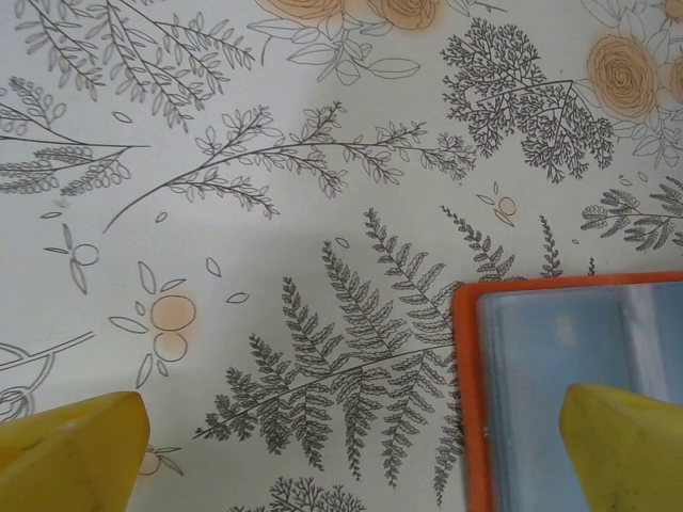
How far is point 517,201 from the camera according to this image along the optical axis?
0.163m

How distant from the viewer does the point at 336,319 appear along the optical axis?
5.47 inches

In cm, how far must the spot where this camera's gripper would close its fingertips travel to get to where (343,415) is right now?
4.5

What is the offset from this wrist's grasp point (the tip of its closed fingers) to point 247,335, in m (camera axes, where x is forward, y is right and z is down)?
(0.037, -0.033, -0.010)

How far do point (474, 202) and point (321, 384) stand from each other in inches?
3.43

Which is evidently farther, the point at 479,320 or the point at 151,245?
the point at 479,320

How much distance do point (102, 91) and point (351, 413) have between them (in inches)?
5.11

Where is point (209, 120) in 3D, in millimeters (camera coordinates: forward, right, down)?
(136, -45, -45)

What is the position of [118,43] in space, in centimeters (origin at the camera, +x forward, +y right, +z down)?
(13.2, -7.3, -6.9)

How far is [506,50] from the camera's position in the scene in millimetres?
171

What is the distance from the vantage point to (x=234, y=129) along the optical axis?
13.8 centimetres

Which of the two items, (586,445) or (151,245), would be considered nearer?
(586,445)

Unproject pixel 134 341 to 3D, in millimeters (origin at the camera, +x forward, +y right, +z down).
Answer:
(123, -62, 25)

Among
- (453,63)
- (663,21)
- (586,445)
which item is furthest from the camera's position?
(663,21)

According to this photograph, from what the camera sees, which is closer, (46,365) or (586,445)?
(586,445)

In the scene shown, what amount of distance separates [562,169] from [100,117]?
0.171 meters

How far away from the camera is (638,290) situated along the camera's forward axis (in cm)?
16.5

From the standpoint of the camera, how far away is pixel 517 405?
14.7 cm

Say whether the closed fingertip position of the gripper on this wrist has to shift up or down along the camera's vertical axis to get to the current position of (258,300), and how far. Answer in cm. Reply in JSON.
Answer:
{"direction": "up", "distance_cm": 2.0}

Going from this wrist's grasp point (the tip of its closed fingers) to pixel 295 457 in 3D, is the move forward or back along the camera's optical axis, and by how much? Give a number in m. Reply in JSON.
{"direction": "forward", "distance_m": 0.036}

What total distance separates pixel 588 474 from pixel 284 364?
0.280 feet

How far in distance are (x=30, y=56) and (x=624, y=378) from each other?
0.233 meters

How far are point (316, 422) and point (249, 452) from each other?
0.88 inches

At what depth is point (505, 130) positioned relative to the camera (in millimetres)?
166

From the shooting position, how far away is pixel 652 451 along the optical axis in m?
0.067

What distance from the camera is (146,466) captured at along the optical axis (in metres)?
0.119

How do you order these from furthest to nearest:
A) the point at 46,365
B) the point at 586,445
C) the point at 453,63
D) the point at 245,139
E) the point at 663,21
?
the point at 663,21 → the point at 453,63 → the point at 245,139 → the point at 46,365 → the point at 586,445
